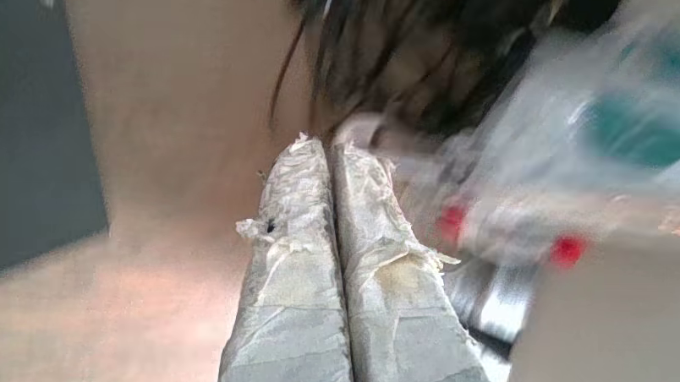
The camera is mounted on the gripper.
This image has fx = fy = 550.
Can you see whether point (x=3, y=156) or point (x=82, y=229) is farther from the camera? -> point (x=82, y=229)
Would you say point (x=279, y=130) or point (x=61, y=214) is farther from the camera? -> point (x=279, y=130)
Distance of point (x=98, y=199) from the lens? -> 44.1 cm
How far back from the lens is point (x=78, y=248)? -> 44.7 cm
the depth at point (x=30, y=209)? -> 39.9 cm
